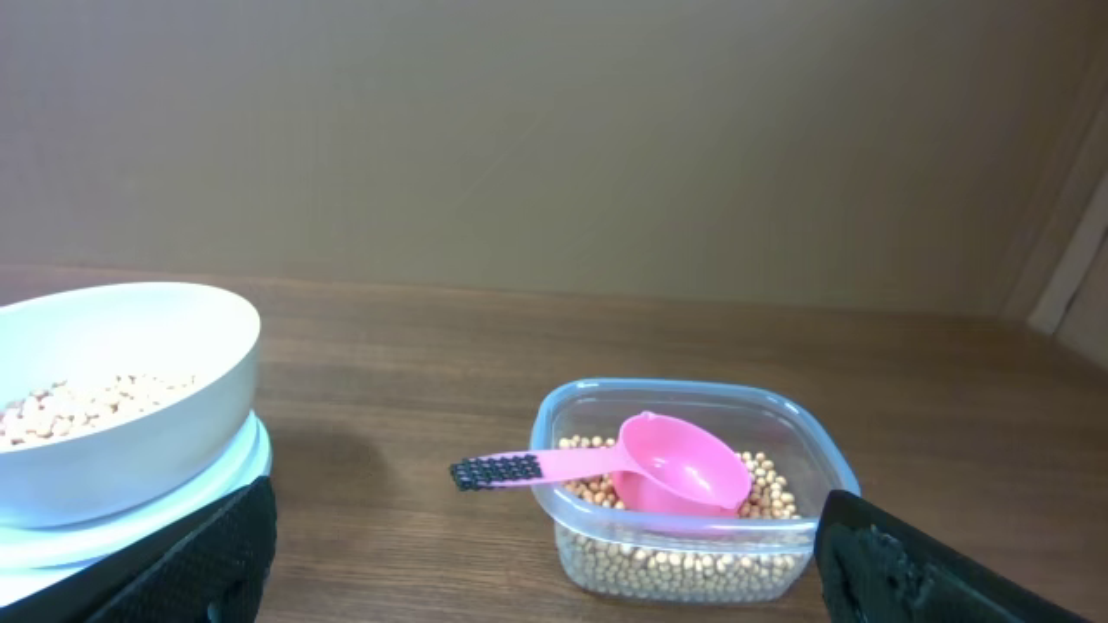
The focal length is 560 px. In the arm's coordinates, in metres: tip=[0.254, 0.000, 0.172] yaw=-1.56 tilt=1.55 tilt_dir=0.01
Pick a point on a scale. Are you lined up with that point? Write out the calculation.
Scale: at (44, 552)
Spot straight below the gripper: below the image
Offset right in the image ≈ -0.221 m
Offset up in the image ≈ 0.108 m
Image right, in the arm's axes = (cos(yaw), sin(yaw)) = (cos(-1.56), sin(-1.56)) = (0.011, -1.000)
Image up, in the arm's axes = (-sin(yaw), cos(yaw)) = (1.000, 0.011)
Move = offset right × image right + offset up × image up = -0.221 × (0.011, -1.000) + 0.108 × (1.000, 0.011) = (0.106, 0.222) m
New position = tip + move = (0.254, 0.000) + (0.106, 0.222) = (0.360, 0.222) m
Distance to move = √(0.106² + 0.222²) = 0.246 m
Lined up (within 0.02 m)? 0.246 ≥ 0.02, so no
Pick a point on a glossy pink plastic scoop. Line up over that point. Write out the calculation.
Glossy pink plastic scoop: at (676, 468)
Spot straight below the gripper: below the image
Offset right in the image ≈ 0.080 m
Offset up in the image ≈ 0.180 m
Image right, in the arm's axes = (cos(yaw), sin(yaw)) = (cos(-1.56), sin(-1.56)) = (0.011, -1.000)
Image up, in the arm's axes = (-sin(yaw), cos(yaw)) = (1.000, 0.011)
Move = offset right × image right + offset up × image up = 0.080 × (0.011, -1.000) + 0.180 × (1.000, 0.011) = (0.181, -0.078) m
New position = tip + move = (0.254, 0.000) + (0.181, -0.078) = (0.435, -0.078) m
Distance to move = √(0.181² + (-0.078)²) = 0.197 m
Lined up before moving (within 0.02 m)? 0.197 ≥ 0.02, so no
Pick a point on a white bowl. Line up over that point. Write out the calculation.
White bowl: at (132, 327)
Spot straight below the gripper: below the image
Offset right in the image ≈ -0.263 m
Offset up in the image ≈ 0.246 m
Image right, in the arm's axes = (cos(yaw), sin(yaw)) = (cos(-1.56), sin(-1.56)) = (0.011, -1.000)
Image up, in the arm's axes = (-sin(yaw), cos(yaw)) = (1.000, 0.011)
Move = offset right × image right + offset up × image up = -0.263 × (0.011, -1.000) + 0.246 × (1.000, 0.011) = (0.243, 0.266) m
New position = tip + move = (0.254, 0.000) + (0.243, 0.266) = (0.497, 0.266) m
Distance to move = √(0.243² + 0.266²) = 0.360 m
Lined up before moving (within 0.02 m)? 0.360 ≥ 0.02, so no
